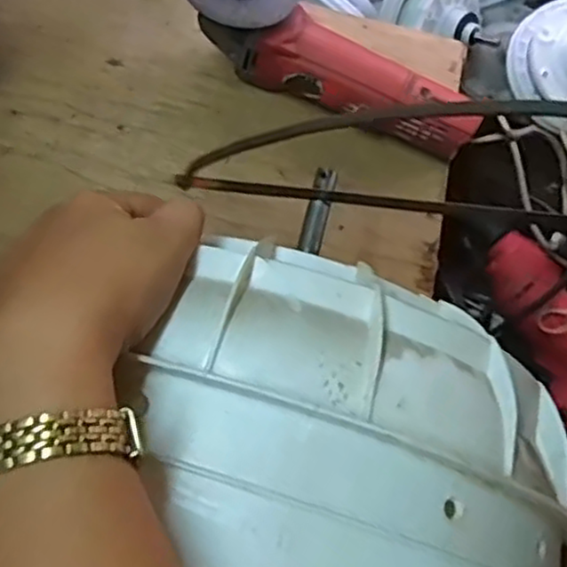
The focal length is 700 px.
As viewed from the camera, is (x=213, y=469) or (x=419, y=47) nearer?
(x=213, y=469)

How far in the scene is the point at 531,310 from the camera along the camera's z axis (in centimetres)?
77.2

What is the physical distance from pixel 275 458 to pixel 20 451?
0.086 metres

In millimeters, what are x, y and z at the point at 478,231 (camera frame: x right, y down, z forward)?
(218, -63, 816)

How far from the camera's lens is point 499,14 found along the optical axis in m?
0.833

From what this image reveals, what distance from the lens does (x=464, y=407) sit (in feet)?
0.918

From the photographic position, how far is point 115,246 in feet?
0.814

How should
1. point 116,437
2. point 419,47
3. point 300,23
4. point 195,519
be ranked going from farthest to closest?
point 419,47 > point 300,23 > point 195,519 > point 116,437

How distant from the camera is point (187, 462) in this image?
244 mm

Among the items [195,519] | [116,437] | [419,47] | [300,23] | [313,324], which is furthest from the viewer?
[419,47]

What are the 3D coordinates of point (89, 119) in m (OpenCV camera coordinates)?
(-0.176, -0.148, 0.608)

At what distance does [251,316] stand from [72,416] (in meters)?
0.085

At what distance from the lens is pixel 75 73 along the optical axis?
24.43 inches

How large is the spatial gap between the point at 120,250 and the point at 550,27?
0.639m

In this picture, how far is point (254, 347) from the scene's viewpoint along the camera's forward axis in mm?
256

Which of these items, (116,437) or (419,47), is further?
(419,47)

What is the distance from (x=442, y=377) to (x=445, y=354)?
0.037 ft

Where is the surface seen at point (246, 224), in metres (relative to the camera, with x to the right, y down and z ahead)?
(-0.033, -0.052, 0.602)

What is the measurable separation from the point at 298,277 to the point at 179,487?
0.288 feet

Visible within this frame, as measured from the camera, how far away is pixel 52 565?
0.189 meters

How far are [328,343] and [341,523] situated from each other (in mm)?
58

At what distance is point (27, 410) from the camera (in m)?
0.198
